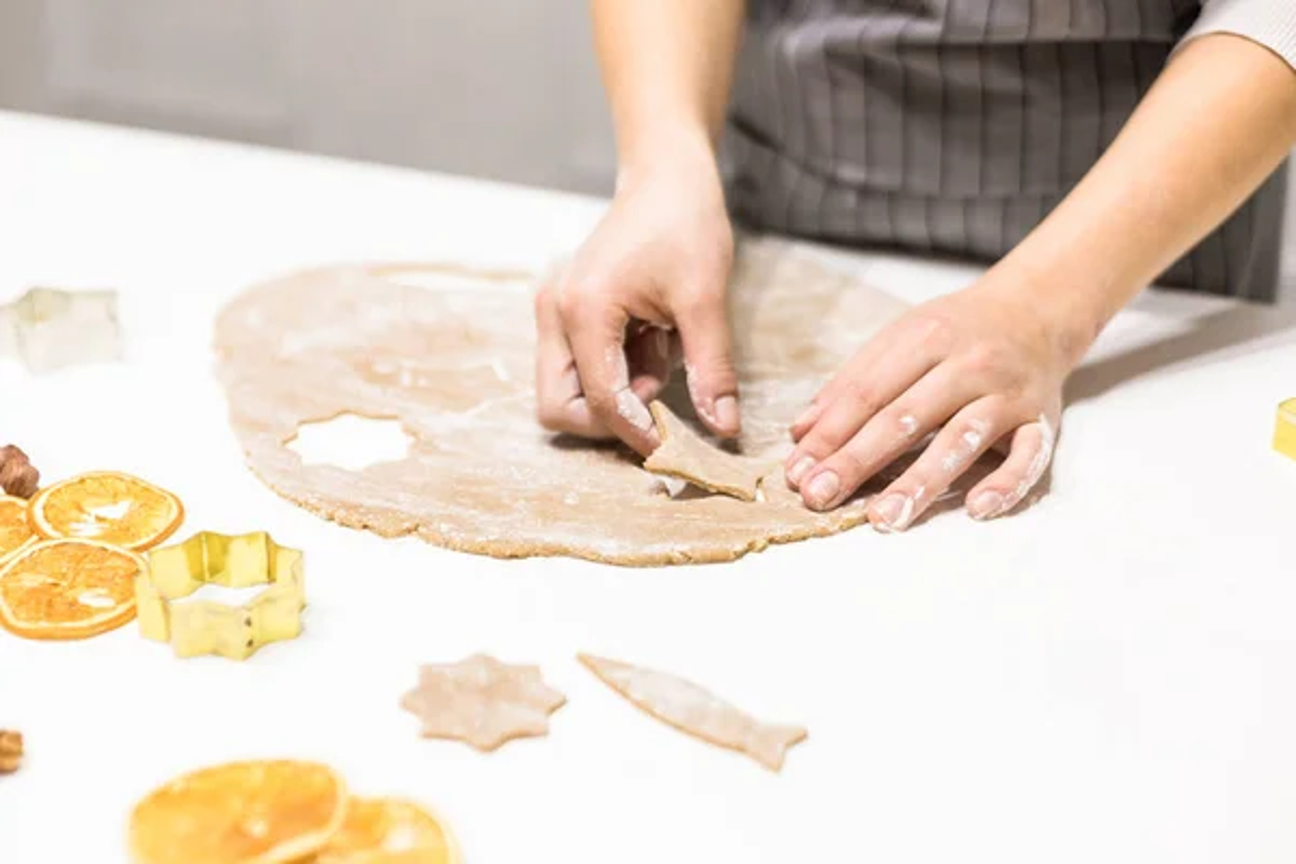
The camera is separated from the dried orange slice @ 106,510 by 91 centimetres.
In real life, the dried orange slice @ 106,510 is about 6 centimetres long.
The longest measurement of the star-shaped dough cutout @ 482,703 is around 5 centimetres.
